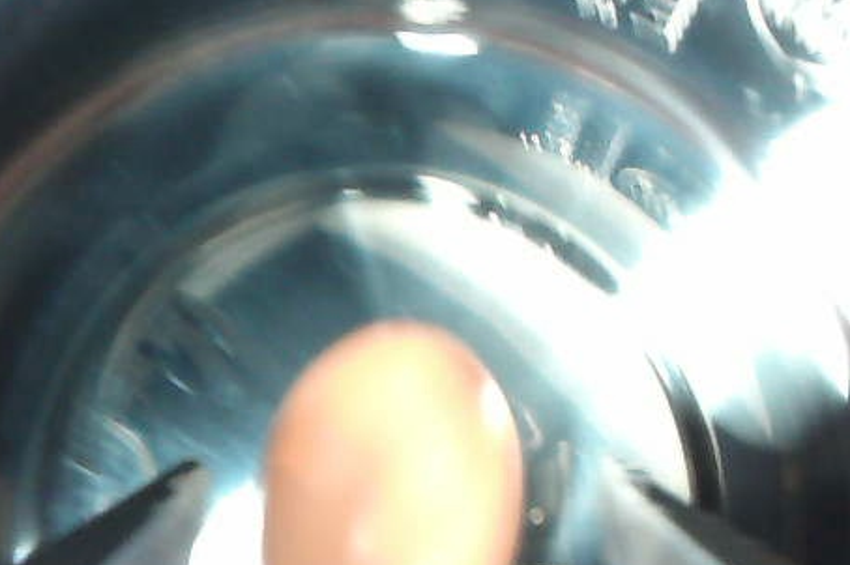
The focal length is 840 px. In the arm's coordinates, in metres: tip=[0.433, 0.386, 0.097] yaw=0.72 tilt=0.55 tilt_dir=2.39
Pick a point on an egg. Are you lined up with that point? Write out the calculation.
Egg: at (392, 451)
Spot straight below the gripper: (416, 480)
Offset right in the image ≈ -0.003 m
Offset up in the image ≈ 0.004 m
Image right, in the arm's axes = (cos(yaw), sin(yaw)) = (cos(0.72), sin(0.72)) = (0.752, 0.659)
Image up, in the arm's axes = (-sin(yaw), cos(yaw)) = (-0.659, 0.752)
Move = offset right × image right + offset up × image up = -0.003 × (0.752, 0.659) + 0.004 × (-0.659, 0.752) = (-0.005, 0.001) m
Target = tip + move = (0.433, 0.386) + (-0.005, 0.001) = (0.428, 0.387) m
Distance to move = √((-0.005)² + 0.001²) = 0.005 m
Lined up (within 0.02 m)? 0.005 < 0.02, so yes
